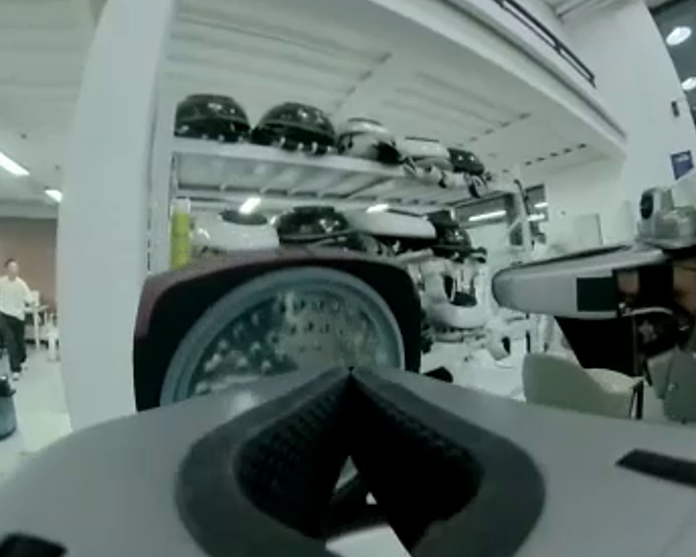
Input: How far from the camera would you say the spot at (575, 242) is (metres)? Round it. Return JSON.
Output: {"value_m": 3.73}
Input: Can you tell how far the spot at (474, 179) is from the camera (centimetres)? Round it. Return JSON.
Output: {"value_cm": 146}
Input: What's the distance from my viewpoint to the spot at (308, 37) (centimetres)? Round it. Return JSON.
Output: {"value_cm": 154}
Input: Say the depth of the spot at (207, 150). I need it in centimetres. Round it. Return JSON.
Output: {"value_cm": 85}
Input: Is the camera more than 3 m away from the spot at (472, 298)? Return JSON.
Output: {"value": false}
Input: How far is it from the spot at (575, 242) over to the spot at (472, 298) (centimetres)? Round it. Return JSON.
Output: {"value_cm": 335}
